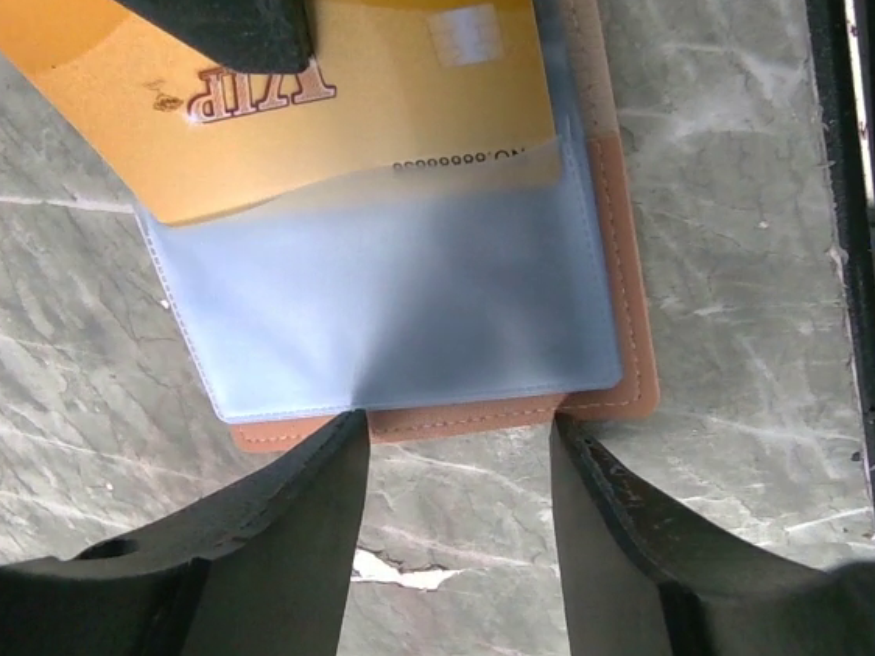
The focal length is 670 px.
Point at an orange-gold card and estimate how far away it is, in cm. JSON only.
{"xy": [421, 91], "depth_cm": 11.2}
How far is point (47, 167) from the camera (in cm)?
15.3
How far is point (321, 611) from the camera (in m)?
0.108
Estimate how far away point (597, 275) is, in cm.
12.5
